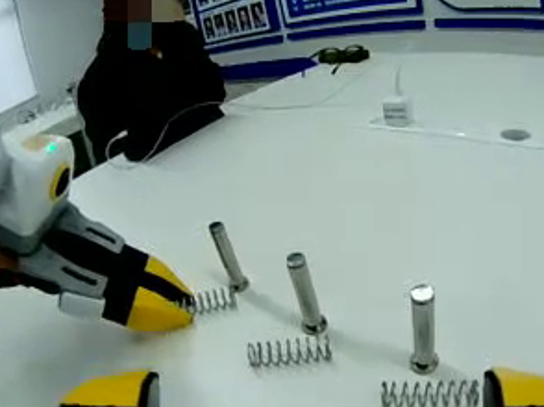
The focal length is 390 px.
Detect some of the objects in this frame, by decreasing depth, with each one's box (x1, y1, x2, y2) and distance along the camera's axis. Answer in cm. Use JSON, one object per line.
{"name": "white power adapter", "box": [383, 94, 413, 128], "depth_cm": 53.1}
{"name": "silver metal pin", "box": [209, 222, 250, 292], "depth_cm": 29.3}
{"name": "silver metal pin", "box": [287, 252, 328, 335], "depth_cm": 24.1}
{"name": "silver metal pin", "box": [409, 283, 439, 376], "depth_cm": 19.6}

